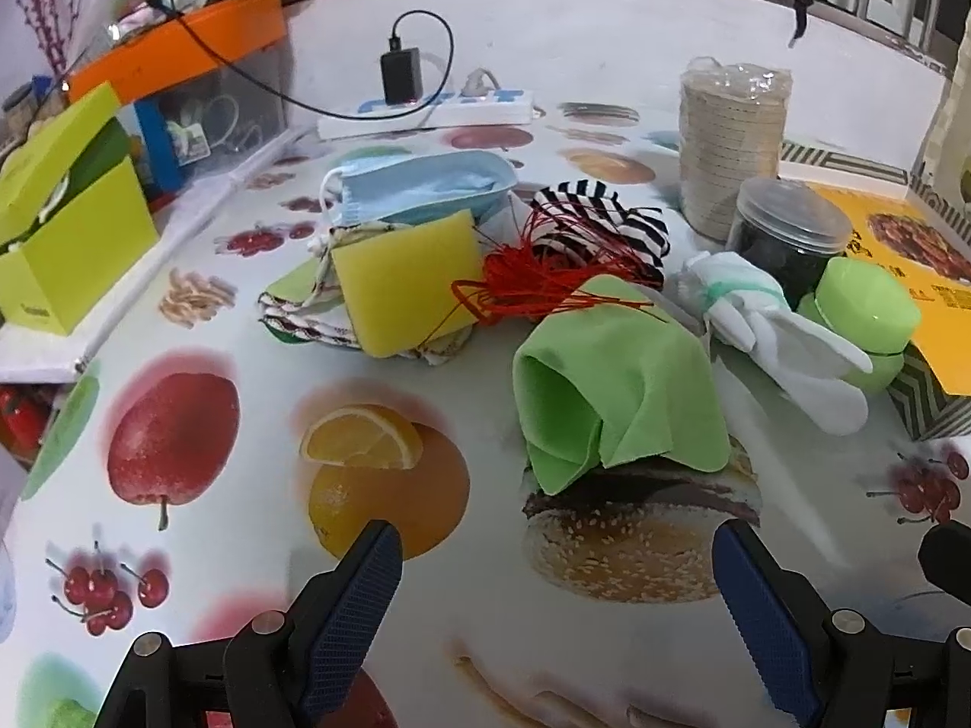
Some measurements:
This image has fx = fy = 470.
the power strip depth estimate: 0.44 m
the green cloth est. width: 0.07 m
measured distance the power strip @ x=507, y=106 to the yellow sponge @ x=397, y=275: 0.38 m
